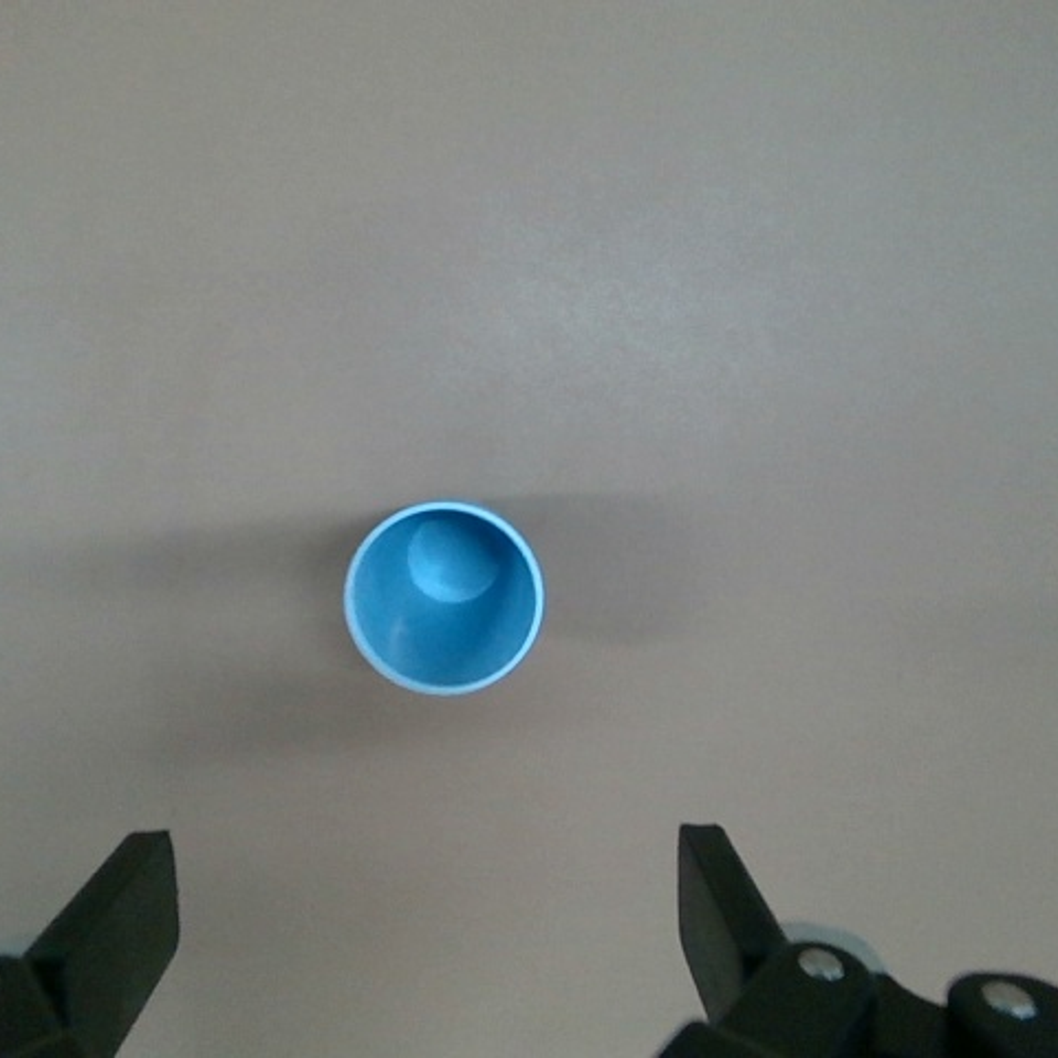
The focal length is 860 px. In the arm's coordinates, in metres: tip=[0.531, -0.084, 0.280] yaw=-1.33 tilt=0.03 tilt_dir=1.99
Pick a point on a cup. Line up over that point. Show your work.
Cup: at (446, 596)
Going straight down, the gripper lands at: (472, 581)
Error right in the image: about -0.013 m
Error up in the image: about -0.008 m
Image right, in the arm's axes = (cos(yaw), sin(yaw)) = (cos(-1.33), sin(-1.33)) = (0.238, -0.971)
Image up, in the arm's axes = (-sin(yaw), cos(yaw)) = (0.971, 0.238)
Move = error right * image right + error up * image up = -0.013 * (0.238, -0.971) + (-0.008) * (0.971, 0.238) = (-0.011, 0.011) m
Goal = tip + move = (0.531, -0.084) + (-0.011, 0.011) = (0.520, -0.073) m
Distance to move = sqrt((-0.011)^2 + 0.011^2) = 0.016 m
Lined up before the move (within 0.02 m)? 0.016 < 0.02, so yes
